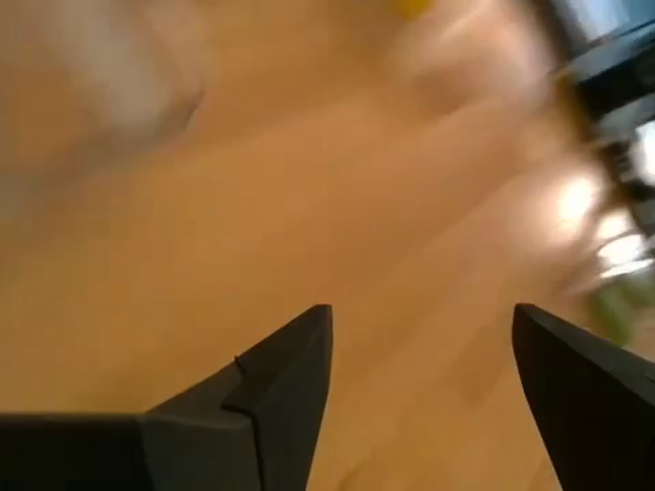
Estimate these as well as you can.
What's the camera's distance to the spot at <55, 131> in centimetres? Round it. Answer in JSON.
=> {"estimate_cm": 27}
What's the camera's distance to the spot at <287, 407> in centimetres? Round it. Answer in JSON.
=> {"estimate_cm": 7}
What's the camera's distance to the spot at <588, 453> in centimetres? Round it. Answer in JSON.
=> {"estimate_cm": 6}
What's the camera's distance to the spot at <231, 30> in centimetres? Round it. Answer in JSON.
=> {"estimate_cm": 37}
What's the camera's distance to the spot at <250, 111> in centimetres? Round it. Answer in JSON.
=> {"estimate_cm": 36}
